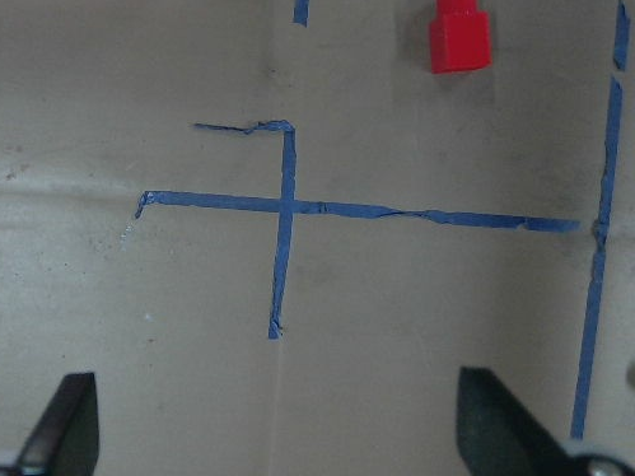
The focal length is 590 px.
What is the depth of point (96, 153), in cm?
44.1
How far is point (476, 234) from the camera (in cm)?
44.4
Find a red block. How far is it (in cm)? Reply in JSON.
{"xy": [461, 29], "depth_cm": 40.3}
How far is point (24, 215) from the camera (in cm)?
44.4
